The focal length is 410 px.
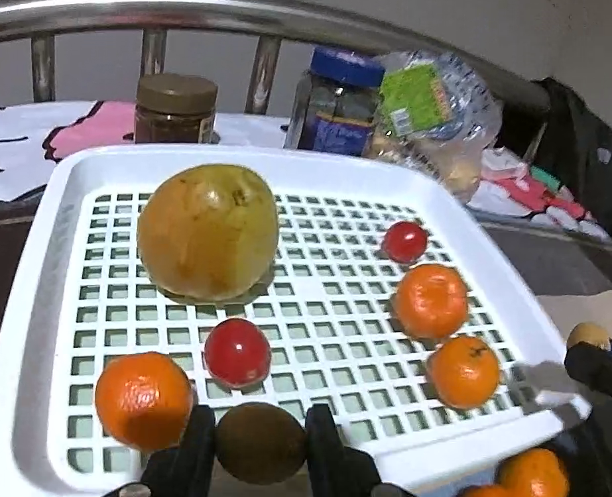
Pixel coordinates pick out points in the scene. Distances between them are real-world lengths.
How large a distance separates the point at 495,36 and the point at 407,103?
1.67 meters

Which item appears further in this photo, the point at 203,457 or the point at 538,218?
the point at 538,218

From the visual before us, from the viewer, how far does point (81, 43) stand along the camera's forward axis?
3.839ft

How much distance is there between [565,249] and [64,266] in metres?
0.52

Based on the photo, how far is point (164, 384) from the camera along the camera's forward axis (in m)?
0.13

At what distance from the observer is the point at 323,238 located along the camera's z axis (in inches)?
11.09

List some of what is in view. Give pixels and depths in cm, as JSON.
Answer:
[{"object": "steel rail", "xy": [131, 8], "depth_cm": 38.6}, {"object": "large yellow-green pear", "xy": [209, 229], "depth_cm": 16.9}, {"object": "white slotted tray", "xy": [25, 319], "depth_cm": 14.2}, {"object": "small brown fruit", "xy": [260, 452], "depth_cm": 9.6}]

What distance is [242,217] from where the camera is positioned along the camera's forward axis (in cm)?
17.4

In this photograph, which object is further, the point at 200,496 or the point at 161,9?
the point at 161,9

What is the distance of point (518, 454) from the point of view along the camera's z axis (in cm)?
17.2

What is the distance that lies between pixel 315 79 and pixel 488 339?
0.24 meters

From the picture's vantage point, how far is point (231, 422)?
102 millimetres

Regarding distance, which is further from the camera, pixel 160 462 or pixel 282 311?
pixel 282 311

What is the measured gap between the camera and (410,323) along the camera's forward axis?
0.712 feet

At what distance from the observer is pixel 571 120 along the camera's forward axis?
61.8cm

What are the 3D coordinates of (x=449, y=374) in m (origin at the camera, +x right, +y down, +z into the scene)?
(0.072, 0.059, 0.185)

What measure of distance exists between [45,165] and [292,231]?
0.741 ft

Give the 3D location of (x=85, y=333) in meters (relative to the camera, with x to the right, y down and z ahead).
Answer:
(-0.107, 0.039, 0.174)
